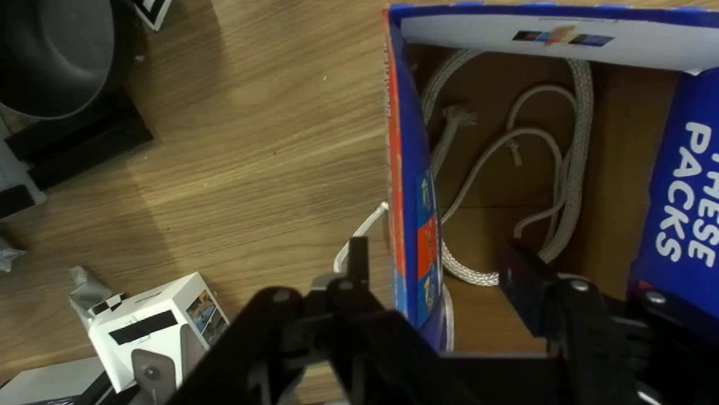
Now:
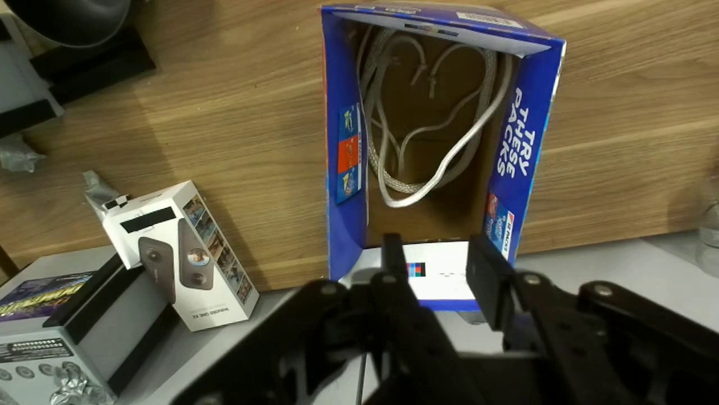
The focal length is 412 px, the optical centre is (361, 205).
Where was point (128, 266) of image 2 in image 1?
[118, 389]
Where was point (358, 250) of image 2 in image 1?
hidden
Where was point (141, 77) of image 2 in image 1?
[135, 151]
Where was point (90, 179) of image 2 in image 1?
[77, 277]
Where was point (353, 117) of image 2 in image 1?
[429, 188]
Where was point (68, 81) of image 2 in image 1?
[51, 162]
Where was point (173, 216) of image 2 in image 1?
[173, 322]
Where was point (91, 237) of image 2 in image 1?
[79, 345]
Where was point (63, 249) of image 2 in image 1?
[48, 361]
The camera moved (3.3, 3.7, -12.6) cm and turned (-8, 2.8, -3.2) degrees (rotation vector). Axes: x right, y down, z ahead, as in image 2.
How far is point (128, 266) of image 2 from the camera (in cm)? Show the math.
In image 1: (118, 389)
Lens distortion: small
With the camera's turn undone = (118, 389) rotated by (8, -2.8, 3.2) degrees = (95, 314)
Parallax in y = 314 - 266 = 48 px
Pixels from centre = 314 - 205 = 109 px
Depth = (focal length * move down - pixels from centre * move ahead) / parallax = (412 * 3.7 - 109 * (-12.6)) / 48 = (1524.4 - (-1373.4)) / 48 = 2897.8 / 48 = 60.4 cm
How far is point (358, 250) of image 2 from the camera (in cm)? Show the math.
In image 1: hidden, so can't triangulate
Depth by eye: about 40.9 cm
